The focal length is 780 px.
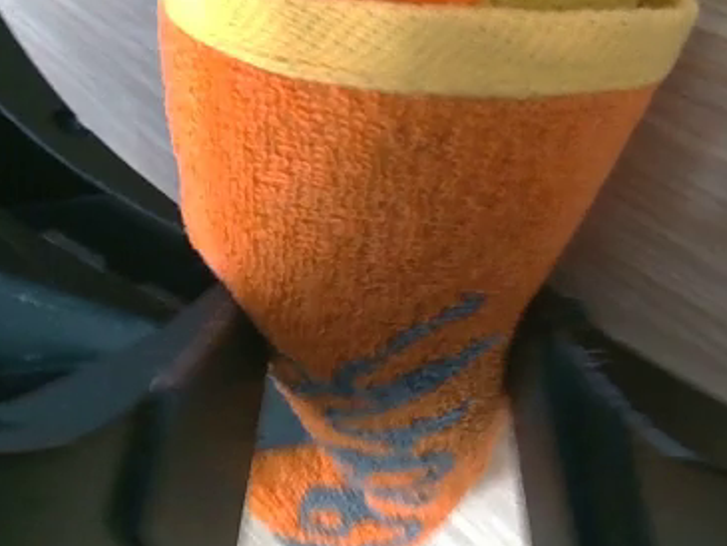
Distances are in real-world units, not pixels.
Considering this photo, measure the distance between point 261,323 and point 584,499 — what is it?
5.8 cm

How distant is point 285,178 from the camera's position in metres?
0.097

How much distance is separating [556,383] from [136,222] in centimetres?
10.2

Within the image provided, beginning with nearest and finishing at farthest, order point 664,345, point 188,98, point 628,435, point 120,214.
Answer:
point 628,435
point 188,98
point 664,345
point 120,214

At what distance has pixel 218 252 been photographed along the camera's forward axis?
116 millimetres

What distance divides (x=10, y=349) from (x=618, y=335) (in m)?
0.114

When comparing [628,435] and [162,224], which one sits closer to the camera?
[628,435]

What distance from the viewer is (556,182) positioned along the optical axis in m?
0.096

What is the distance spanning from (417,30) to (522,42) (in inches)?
0.45

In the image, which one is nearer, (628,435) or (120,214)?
(628,435)

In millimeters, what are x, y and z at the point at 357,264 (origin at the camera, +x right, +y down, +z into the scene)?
(-1, -1, 105)

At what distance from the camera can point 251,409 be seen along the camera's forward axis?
0.127 metres

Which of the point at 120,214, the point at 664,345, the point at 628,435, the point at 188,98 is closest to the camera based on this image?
the point at 628,435

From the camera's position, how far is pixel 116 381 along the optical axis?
96mm

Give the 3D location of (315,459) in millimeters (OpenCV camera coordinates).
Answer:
(-9, 35, 151)

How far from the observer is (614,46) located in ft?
0.273

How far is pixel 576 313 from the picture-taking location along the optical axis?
123 mm

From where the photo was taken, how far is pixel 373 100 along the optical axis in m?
0.086

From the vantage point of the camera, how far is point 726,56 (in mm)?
108

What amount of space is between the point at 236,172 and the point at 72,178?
8.0cm

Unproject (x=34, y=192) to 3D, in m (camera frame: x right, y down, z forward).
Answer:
(-0.071, -0.018, 0.170)

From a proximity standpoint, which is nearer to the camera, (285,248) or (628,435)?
(628,435)

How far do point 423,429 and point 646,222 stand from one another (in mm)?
50
